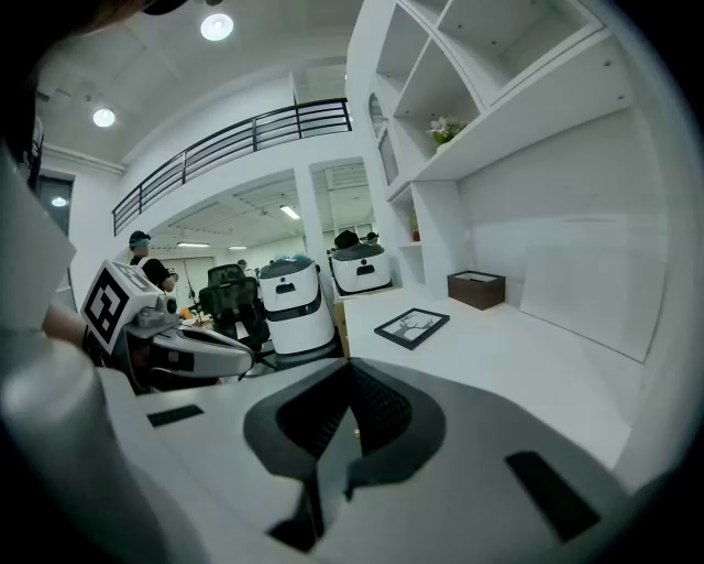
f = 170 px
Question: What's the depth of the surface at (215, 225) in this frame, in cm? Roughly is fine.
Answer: About 330 centimeters.

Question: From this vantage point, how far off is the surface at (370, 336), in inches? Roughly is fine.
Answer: About 20 inches.

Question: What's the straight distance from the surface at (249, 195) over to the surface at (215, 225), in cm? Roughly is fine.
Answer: About 153 centimeters.

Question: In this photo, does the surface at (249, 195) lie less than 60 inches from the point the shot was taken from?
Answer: No.

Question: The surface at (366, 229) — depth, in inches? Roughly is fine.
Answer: About 165 inches.

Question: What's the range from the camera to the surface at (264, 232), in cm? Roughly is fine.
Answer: About 374 centimeters.

